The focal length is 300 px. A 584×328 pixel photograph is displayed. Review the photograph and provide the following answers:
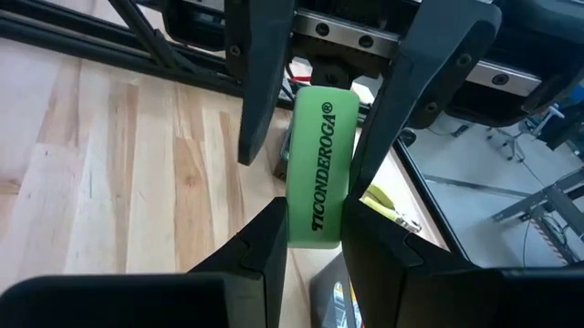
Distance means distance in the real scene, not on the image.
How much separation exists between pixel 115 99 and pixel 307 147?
372 millimetres

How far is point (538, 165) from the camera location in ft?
12.999

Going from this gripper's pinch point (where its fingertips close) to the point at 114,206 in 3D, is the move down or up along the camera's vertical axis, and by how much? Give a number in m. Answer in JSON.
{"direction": "down", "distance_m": 0.026}

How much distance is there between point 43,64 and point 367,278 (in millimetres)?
448

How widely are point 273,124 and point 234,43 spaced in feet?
1.254

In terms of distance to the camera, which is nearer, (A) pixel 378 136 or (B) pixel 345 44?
(A) pixel 378 136

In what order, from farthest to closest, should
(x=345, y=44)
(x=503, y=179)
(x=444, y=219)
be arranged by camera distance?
(x=503, y=179)
(x=444, y=219)
(x=345, y=44)

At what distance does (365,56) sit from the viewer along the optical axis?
0.457 ft

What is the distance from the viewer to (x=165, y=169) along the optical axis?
353 millimetres

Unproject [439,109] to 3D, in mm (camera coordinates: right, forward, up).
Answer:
(66, 132, 23)

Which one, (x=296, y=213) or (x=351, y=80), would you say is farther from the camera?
(x=351, y=80)

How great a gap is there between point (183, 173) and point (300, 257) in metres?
0.178

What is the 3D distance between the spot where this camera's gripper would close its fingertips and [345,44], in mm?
76

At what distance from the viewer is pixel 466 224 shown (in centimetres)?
236.7

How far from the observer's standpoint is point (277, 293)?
76mm

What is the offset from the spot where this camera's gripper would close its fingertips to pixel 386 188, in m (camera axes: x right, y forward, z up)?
(0.173, 0.460, -0.031)

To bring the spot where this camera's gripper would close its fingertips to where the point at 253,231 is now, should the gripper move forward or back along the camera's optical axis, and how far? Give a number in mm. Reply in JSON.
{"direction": "back", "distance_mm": 32}

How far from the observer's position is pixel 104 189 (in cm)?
30.4

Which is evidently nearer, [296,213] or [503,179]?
[296,213]

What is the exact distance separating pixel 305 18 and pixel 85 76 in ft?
1.215

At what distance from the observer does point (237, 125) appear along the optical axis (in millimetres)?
467

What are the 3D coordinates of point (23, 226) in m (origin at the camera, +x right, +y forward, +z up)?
(-0.228, 0.251, -0.055)

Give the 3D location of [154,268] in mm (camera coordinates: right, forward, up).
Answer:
(-130, 283, -102)

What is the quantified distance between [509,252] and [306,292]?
2.827 m

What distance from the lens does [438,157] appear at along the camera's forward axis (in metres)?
2.880

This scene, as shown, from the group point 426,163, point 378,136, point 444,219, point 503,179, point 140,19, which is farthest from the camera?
point 503,179

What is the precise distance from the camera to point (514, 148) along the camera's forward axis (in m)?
4.185
